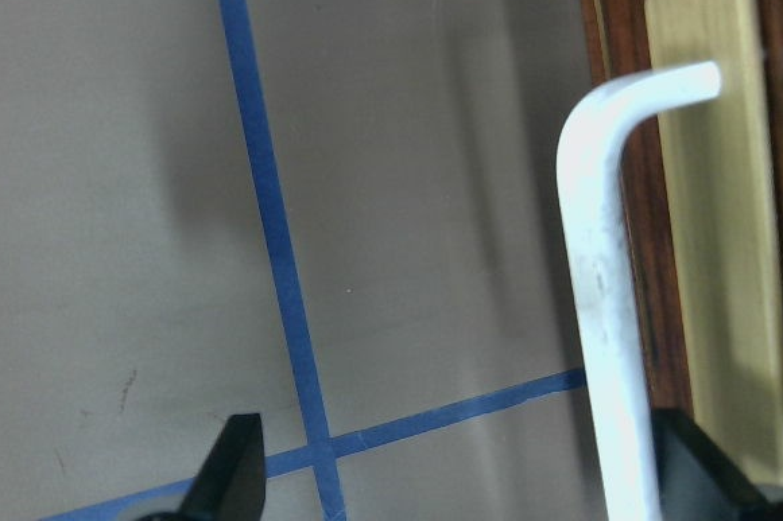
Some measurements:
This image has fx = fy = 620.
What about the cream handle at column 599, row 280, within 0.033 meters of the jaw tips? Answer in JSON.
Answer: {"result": false}
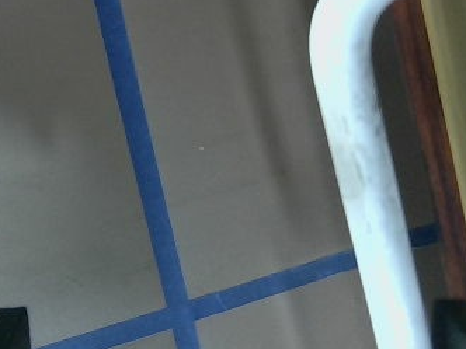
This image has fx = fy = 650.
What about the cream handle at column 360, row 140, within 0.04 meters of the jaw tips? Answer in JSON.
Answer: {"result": false}
